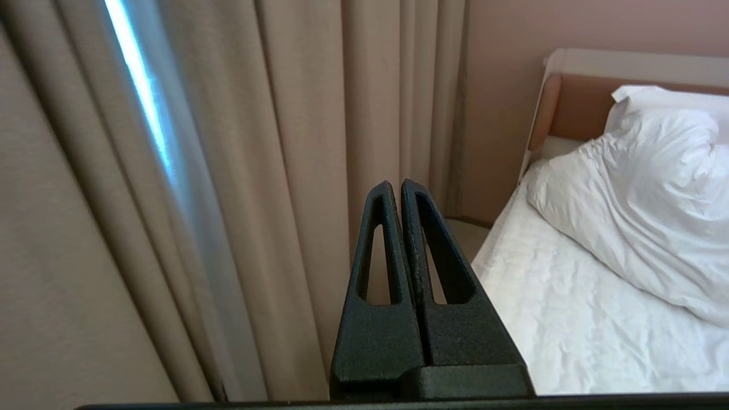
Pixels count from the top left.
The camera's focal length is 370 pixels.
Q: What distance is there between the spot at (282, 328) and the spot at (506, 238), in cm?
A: 84 cm
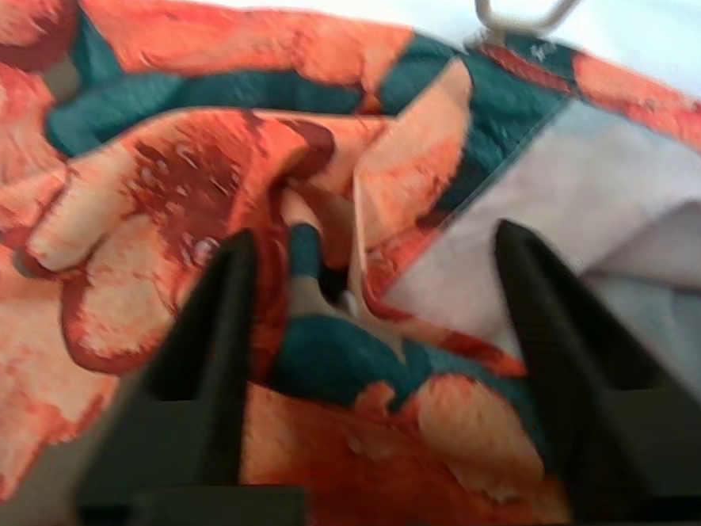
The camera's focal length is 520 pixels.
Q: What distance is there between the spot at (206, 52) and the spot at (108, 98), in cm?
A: 3 cm
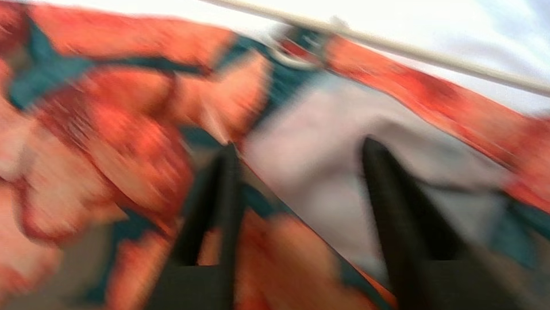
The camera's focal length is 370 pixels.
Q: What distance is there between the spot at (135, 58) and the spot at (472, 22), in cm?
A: 17 cm
